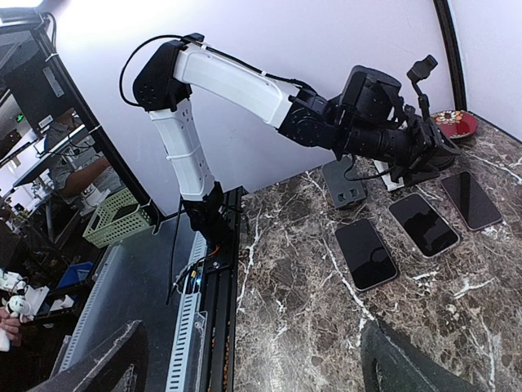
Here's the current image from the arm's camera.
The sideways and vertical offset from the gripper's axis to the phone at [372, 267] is 18.6 cm right and 18.7 cm down.
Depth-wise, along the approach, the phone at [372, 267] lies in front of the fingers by 25.6 cm.
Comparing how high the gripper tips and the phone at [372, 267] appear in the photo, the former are lower.
